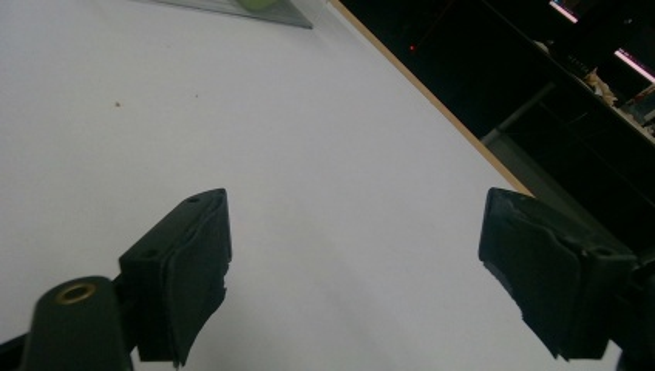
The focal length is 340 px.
Operator: What distance is the surface at (632,84) from the camera at?
Robot: It's roughly 49.2 inches from the lens.
Operator: I'd like to know how much farther the surface at (590,73) is than the surface at (96,238) from where the camera is.
Robot: Roughly 36.3 inches farther from the camera.
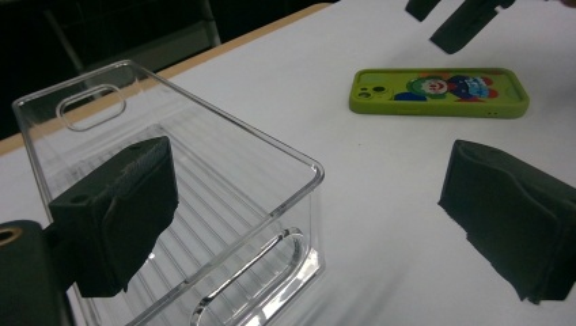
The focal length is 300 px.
Operator: What distance is the surface at (178,163) from the camera at?
Robot: It's roughly 10.5 inches from the lens.
Operator: I'd like to know how much farther the surface at (16,179) is than the surface at (109,226) from where the camera is.
Robot: Roughly 8.7 inches farther from the camera.
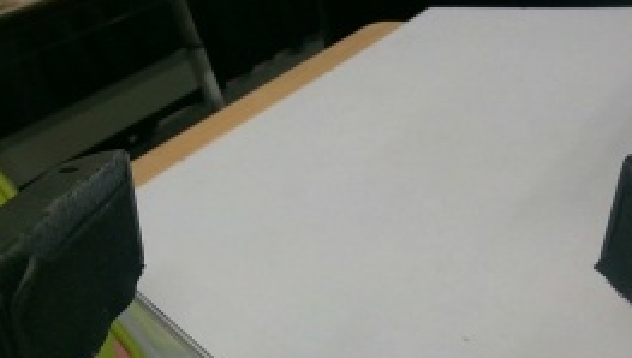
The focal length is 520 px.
Operator: What distance is the surface at (58,75) from the camera at?
Robot: It's roughly 65.5 inches from the lens.
Operator: I'd like to know how much farther the surface at (164,135) is than the surface at (239,219) from where the camera is.
Robot: Roughly 73.1 inches farther from the camera.
